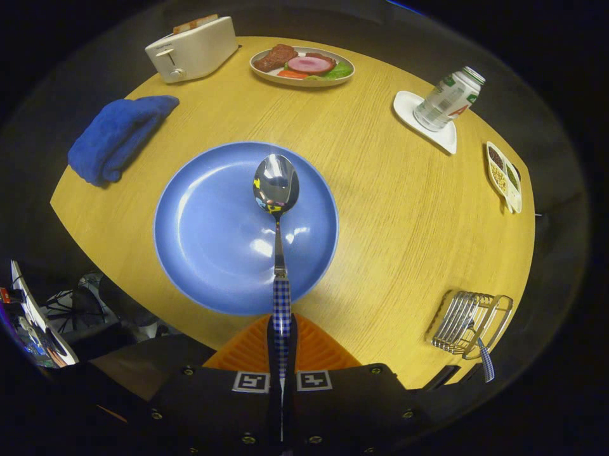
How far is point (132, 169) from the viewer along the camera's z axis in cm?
21.2

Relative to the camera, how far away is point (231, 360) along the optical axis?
0.077 meters

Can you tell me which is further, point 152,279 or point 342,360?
point 152,279

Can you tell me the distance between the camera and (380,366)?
0.216ft

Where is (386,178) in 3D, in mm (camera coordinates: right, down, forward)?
(106, -73, 241)

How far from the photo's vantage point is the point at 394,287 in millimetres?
222

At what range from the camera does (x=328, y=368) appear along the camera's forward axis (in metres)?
0.074

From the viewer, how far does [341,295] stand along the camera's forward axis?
216 millimetres

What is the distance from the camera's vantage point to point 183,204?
0.654 feet

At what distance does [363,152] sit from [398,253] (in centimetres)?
15.3

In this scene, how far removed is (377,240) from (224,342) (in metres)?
0.234

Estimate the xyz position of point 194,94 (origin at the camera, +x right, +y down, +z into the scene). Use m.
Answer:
(-0.182, -0.271, 0.238)

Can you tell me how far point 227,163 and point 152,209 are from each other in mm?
122

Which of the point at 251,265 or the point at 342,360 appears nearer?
the point at 342,360

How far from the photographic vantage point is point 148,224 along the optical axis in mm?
206

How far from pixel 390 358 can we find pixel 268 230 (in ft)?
0.865
